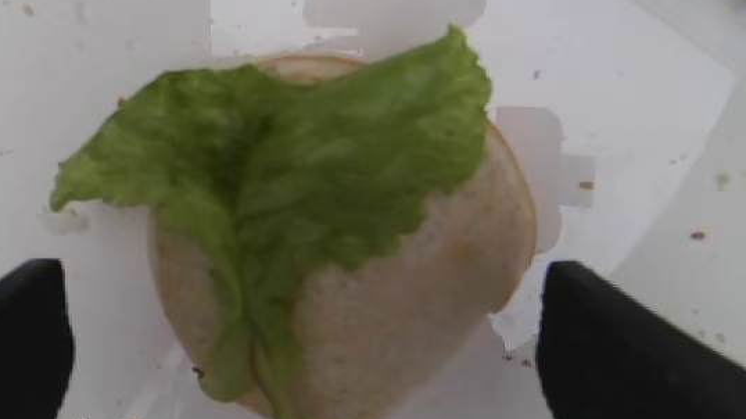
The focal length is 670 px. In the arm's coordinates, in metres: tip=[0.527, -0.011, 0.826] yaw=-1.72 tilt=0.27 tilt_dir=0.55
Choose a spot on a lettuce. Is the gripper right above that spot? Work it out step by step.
Lettuce: at (289, 178)
Going straight down, the gripper lands at: (328, 253)
Offset right in the image ~ -0.006 m
Offset up in the image ~ 0.020 m
Image right, in the arm's axes = (cos(yaw), sin(yaw)) = (cos(-1.72), sin(-1.72)) = (-0.149, -0.989)
Image up, in the arm's axes = (-sin(yaw), cos(yaw)) = (0.989, -0.149)
Move = offset right * image right + offset up * image up = -0.006 * (-0.149, -0.989) + 0.020 * (0.989, -0.149) = (0.021, 0.003) m
Target = tip + move = (0.527, -0.011) + (0.021, 0.003) = (0.548, -0.008) m
Distance to move = sqrt(0.021**2 + 0.003**2) = 0.021 m
Lined up (within 0.02 m)? 0.021 >= 0.02, so no
